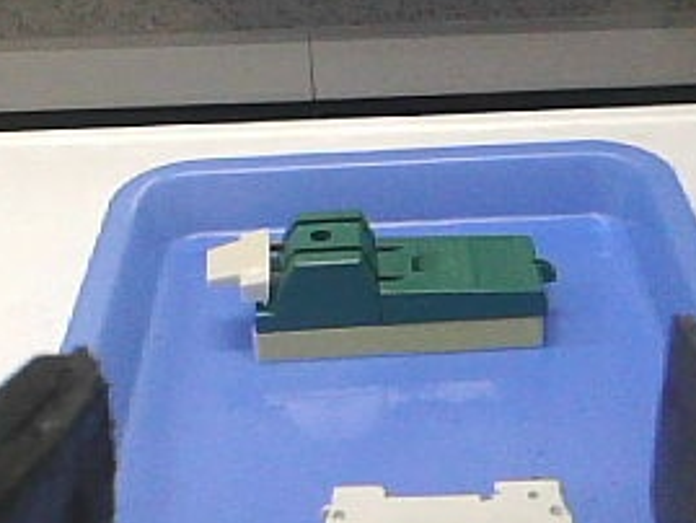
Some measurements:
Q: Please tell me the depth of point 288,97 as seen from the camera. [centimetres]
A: 70.1 cm
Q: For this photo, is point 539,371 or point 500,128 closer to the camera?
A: point 539,371
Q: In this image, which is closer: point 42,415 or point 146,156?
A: point 42,415
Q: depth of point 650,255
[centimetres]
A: 55.0 cm
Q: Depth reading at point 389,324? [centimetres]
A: 51.4 cm
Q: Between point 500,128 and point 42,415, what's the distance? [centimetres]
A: 59.6 cm
